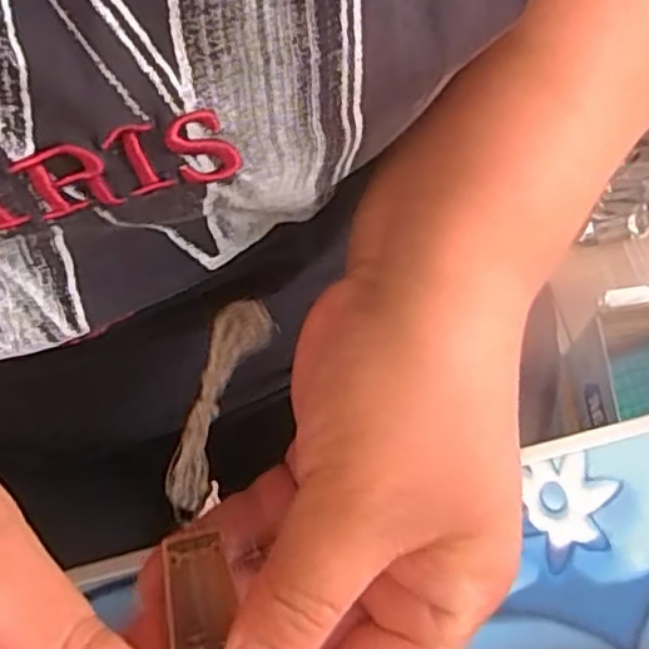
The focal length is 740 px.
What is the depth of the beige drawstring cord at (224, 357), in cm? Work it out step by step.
Edge pixels: (255, 299), (177, 522)
True size ≈ 7.6 cm
Size in the image = √((255 - 177)² + (522 - 299)²) = 236 px
Distance from the camera = focal length × true size / size in the image = 740 × 7.6 / 236 = 23.8 cm
